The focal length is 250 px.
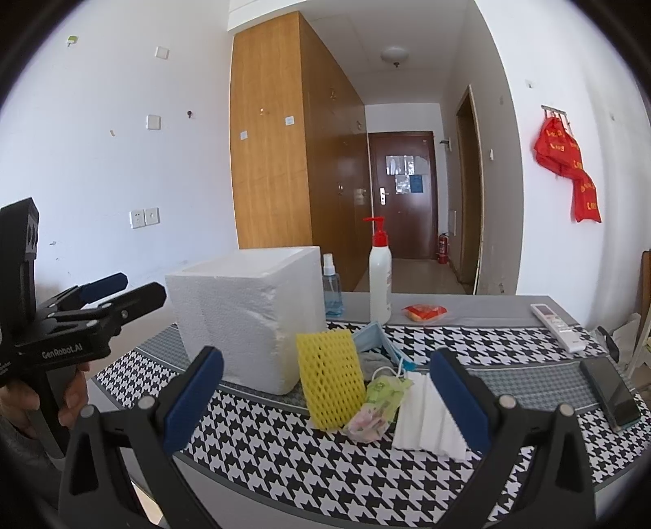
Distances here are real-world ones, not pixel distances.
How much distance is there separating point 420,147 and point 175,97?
336.8 centimetres

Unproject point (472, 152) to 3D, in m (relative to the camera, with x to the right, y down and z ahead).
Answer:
(1.585, -1.350, 2.114)

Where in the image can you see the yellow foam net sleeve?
(330, 379)

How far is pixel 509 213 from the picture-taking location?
1201 mm

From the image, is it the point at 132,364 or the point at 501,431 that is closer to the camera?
the point at 501,431

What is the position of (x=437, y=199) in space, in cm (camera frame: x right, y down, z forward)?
(169.8, -118.1, 341.0)

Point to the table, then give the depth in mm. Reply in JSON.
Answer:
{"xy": [285, 452], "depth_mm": 209}

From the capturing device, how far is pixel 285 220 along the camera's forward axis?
1571 mm

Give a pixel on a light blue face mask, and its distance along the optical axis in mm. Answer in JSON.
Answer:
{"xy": [374, 340], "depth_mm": 384}

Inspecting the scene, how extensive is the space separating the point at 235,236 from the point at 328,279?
1.401 meters

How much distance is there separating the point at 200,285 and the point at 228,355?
99 mm

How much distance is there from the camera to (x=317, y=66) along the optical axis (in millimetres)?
1429

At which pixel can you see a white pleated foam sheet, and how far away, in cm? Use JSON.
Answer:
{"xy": [427, 419], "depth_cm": 22.1}

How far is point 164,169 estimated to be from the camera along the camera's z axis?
1055 millimetres

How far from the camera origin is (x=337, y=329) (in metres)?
0.463

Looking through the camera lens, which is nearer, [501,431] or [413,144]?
[501,431]

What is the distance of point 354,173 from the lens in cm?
262.2

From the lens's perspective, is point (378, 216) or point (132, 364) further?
point (378, 216)

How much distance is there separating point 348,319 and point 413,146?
3.697 meters

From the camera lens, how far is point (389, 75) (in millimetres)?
2212

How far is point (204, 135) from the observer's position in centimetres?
127.0
